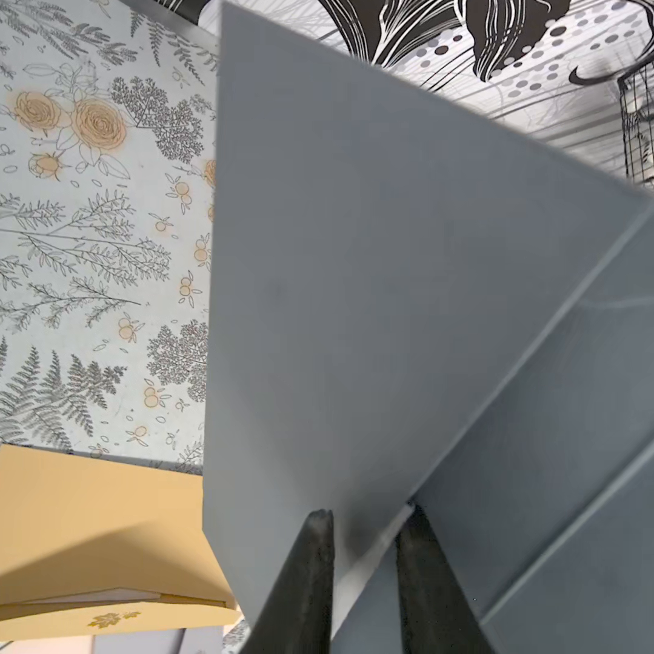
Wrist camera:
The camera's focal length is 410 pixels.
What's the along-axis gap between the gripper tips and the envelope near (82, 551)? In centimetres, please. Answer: 13.1
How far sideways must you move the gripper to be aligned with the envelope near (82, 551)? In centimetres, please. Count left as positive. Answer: +20.9
